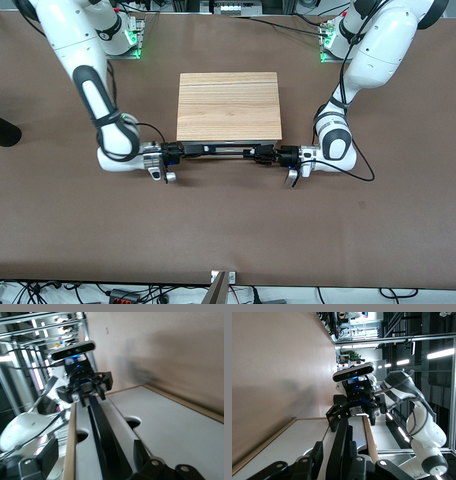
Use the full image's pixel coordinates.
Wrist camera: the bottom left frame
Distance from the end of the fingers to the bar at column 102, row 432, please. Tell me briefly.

The distance from the fingertips to the bar at column 102, row 432 is 26 millimeters.

